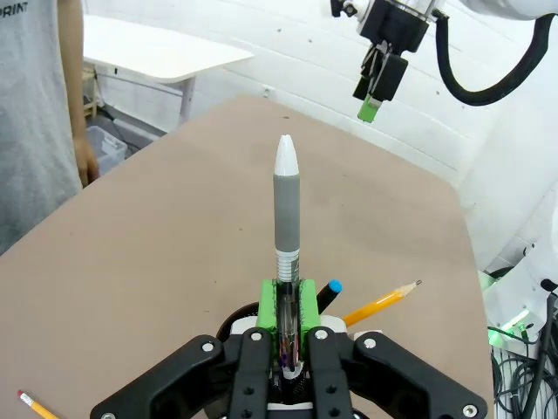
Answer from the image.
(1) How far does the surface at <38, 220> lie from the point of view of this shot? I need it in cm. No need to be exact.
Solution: 36 cm
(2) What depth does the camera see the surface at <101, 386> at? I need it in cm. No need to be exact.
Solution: 20 cm
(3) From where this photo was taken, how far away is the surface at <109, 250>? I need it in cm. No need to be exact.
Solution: 31 cm
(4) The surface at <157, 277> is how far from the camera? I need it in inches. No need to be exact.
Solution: 12 in
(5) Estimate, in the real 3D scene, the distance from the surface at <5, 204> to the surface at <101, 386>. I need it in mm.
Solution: 272 mm
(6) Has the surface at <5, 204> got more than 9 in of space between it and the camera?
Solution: Yes
